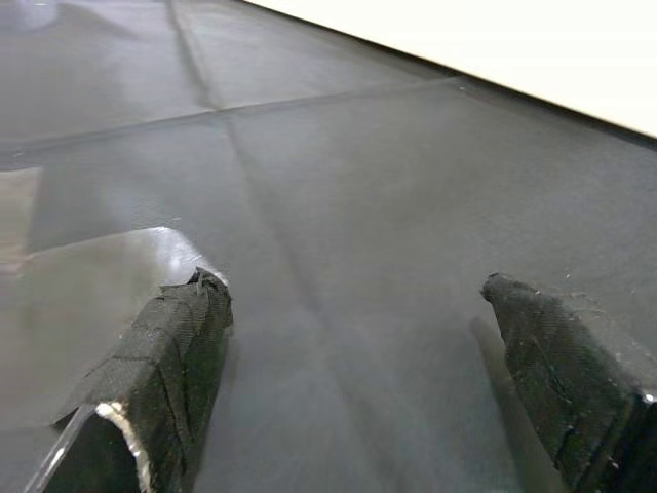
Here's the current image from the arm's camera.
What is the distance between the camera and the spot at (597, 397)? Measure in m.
0.064 meters
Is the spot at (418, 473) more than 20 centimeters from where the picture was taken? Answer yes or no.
No
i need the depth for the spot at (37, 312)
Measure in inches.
4.8 inches
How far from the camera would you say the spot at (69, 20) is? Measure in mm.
267 millimeters
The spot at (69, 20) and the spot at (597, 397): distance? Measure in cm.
33.9 centimeters
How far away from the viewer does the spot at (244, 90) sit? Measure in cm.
21.8 centimeters
